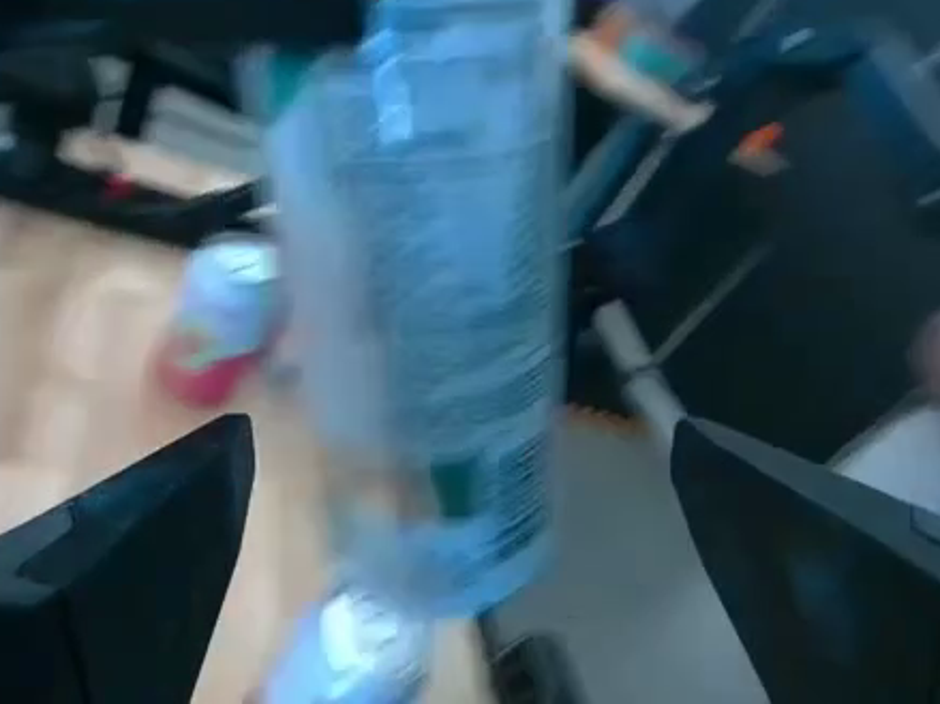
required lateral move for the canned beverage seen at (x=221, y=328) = Left.
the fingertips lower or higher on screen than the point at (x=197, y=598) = Higher.
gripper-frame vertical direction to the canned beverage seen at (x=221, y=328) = Down.
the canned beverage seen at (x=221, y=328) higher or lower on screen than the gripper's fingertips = Higher.
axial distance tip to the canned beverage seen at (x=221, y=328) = 35.5 centimeters.
